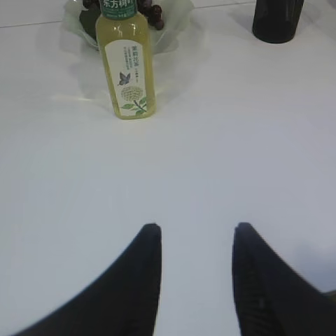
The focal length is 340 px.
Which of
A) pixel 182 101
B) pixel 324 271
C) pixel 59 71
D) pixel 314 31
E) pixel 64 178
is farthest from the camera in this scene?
pixel 314 31

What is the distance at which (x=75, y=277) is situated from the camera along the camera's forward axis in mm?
361

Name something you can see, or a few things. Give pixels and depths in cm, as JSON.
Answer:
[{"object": "bottle", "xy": [128, 66], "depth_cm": 42.2}]

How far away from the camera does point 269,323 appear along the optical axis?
0.071m

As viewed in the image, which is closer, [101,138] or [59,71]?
[101,138]

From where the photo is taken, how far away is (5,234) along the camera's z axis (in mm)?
394

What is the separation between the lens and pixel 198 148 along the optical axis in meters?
0.458

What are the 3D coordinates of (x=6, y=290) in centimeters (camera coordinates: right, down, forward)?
(-15.8, 12.0, 35.8)

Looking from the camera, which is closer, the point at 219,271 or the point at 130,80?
the point at 219,271

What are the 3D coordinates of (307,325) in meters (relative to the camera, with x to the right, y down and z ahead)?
(0.026, 0.029, 0.063)

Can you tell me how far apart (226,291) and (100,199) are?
0.579ft

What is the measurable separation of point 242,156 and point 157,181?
117 mm

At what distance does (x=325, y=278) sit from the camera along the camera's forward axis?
347mm

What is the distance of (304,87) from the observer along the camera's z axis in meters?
0.525

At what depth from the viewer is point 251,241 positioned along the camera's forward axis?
0.331ft

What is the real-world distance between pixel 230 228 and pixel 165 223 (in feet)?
0.241

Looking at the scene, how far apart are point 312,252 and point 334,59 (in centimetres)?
36.5

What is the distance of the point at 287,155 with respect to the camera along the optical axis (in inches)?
17.49
